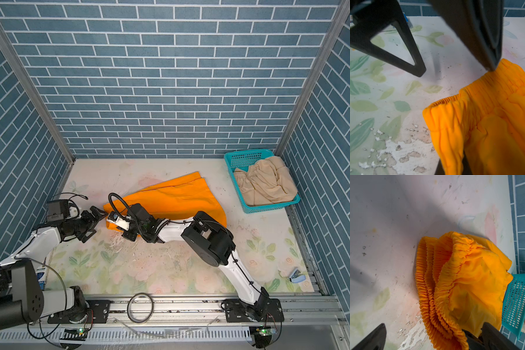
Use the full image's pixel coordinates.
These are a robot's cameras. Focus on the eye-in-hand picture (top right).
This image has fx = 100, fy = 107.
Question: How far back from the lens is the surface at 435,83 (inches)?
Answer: The camera is 6.8 inches from the surface at 435,83.

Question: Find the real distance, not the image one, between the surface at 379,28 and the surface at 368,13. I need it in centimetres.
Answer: Around 1.0 centimetres.

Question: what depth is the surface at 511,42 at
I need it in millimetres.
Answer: Looks like 245 millimetres.

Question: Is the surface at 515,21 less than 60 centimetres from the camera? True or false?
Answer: True

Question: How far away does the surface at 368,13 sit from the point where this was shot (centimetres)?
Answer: Its depth is about 8.6 centimetres.

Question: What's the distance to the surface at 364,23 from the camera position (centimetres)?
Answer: It's about 8.6 centimetres away.

